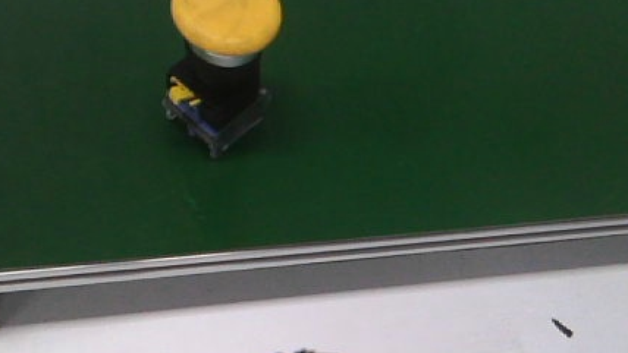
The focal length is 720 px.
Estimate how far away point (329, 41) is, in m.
0.34
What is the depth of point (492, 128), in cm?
33.6
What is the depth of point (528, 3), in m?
0.37
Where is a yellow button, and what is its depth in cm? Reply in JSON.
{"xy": [225, 8], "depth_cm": 24.7}
